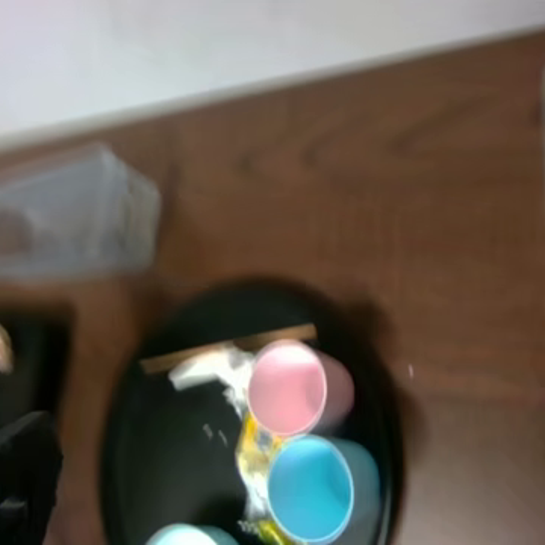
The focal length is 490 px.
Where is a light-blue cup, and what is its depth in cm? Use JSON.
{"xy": [324, 476], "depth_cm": 44.5}
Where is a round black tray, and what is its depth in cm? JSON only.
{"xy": [170, 471], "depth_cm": 54.5}
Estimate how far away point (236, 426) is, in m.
0.52
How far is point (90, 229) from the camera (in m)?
0.72
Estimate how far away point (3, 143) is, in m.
0.93
